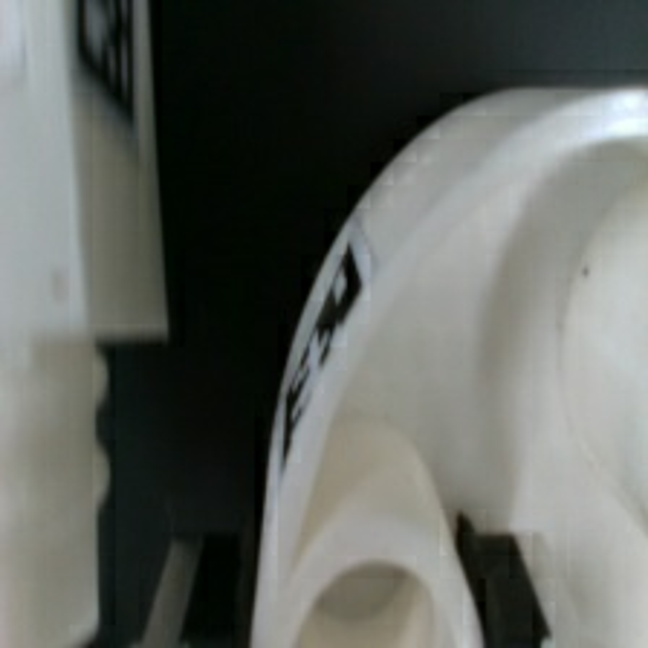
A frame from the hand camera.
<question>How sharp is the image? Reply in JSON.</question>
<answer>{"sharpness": "blurry"}</answer>
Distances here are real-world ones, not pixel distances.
<question>Measure point column 290, row 198 to point column 507, row 501, straight line. Round it.</question>
<answer>7 cm</answer>
<question>How far from the camera would you say the point at column 536, row 261 is? Round it.</question>
<answer>11 cm</answer>
<question>Distance between point column 533, row 409 and the point at column 536, row 261 please
Round it.</question>
<answer>2 cm</answer>
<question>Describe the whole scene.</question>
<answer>A large curved white object with a raised rim and a hollow tube-like part fills the right side, with a black-and-white marker on its edge. Along the left edge is another white part that also carries a black-and-white marker and has a wavy edge lower down. The background between them is very dark.</answer>
<question>What's the distance from my viewpoint to point column 290, row 198? Round it.</question>
<answer>9 cm</answer>
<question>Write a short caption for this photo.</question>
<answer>A close-up of a rounded white object with a black-and-white printed marker on its rim, against a dark background.</answer>
